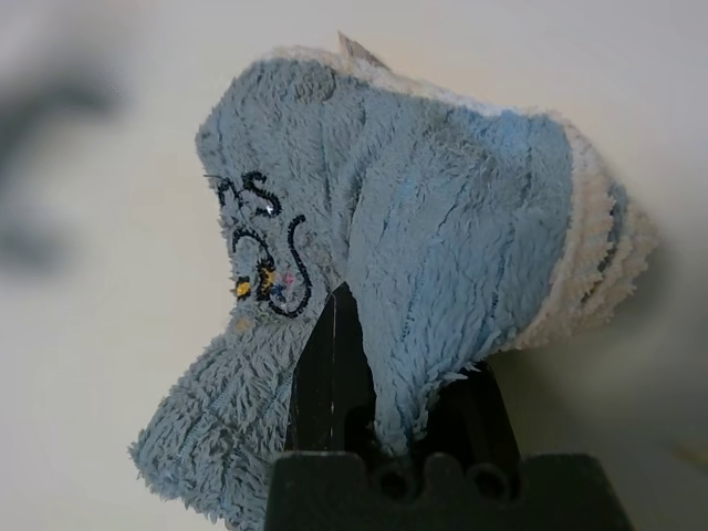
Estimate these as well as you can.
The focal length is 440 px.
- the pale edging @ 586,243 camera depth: 80mm
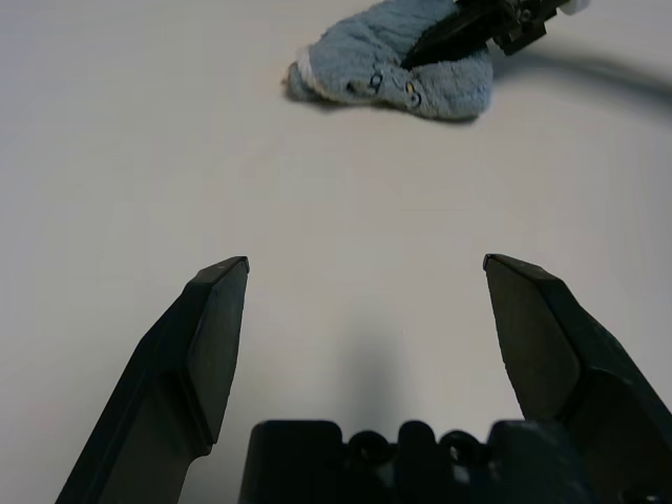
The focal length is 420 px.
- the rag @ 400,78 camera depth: 296mm
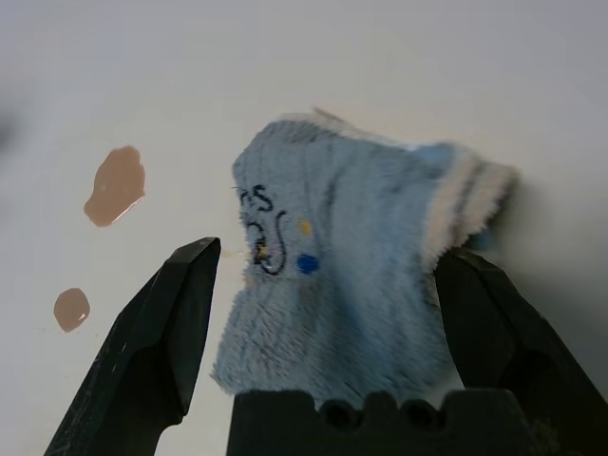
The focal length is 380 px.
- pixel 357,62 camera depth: 226mm
